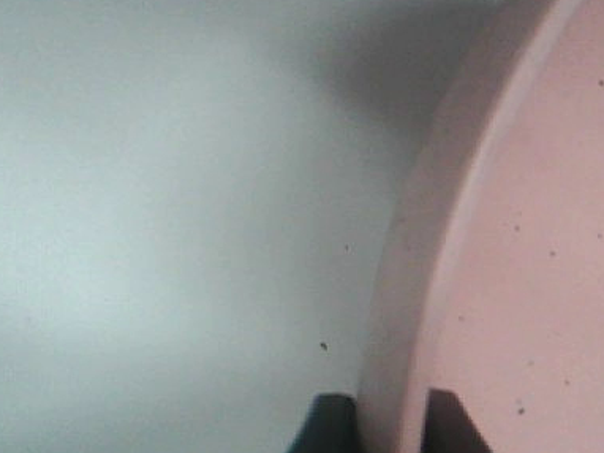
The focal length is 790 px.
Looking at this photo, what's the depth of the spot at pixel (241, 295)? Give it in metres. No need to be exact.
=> 0.18
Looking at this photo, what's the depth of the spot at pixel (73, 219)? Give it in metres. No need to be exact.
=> 0.16
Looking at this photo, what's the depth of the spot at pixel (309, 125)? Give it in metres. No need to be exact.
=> 0.19
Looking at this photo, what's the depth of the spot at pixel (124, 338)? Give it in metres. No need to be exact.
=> 0.17
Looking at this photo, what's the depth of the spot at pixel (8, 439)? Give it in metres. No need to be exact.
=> 0.16
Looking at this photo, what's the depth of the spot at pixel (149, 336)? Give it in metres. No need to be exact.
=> 0.17
